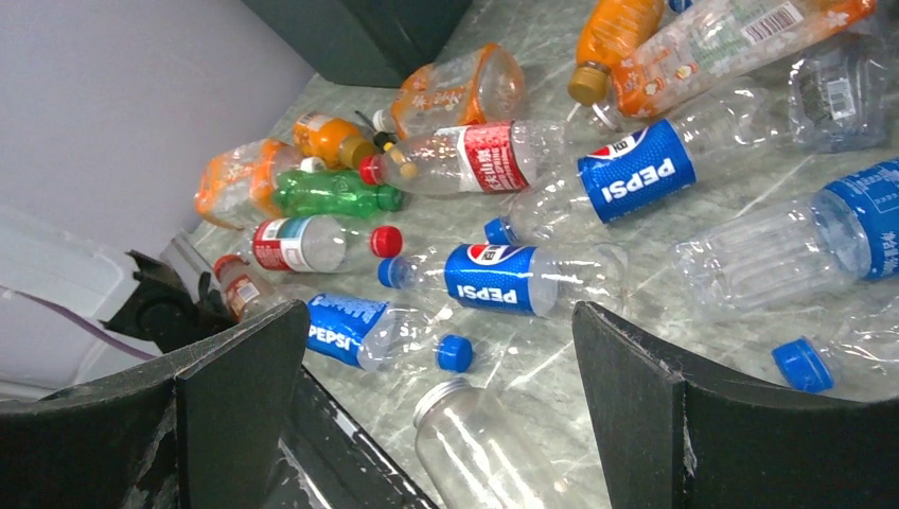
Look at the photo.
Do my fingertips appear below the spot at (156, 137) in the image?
Yes
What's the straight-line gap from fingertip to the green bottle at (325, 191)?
403 millimetres
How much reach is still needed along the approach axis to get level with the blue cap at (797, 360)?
42 millimetres
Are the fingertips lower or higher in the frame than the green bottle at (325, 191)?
Lower
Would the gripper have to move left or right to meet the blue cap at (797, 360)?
Right
